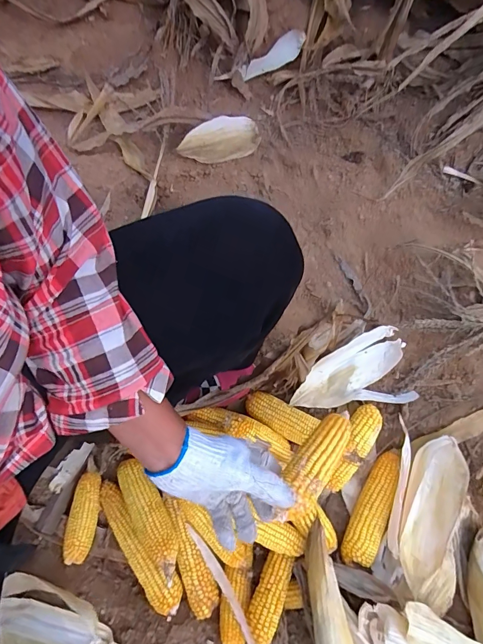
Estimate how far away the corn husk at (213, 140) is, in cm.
87.0
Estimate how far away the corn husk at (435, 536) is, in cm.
62.1
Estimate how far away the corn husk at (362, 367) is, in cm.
67.0
